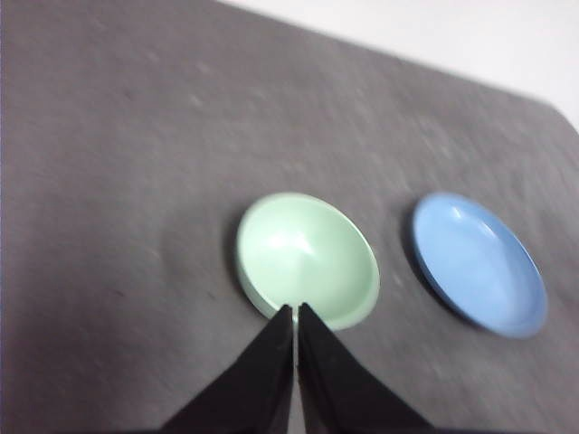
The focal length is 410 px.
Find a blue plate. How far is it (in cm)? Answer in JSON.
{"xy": [479, 262], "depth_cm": 54.3}
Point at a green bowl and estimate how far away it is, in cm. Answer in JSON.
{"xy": [308, 259], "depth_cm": 41.8}
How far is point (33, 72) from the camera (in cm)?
42.1
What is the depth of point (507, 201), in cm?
68.1
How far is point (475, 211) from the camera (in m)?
0.580
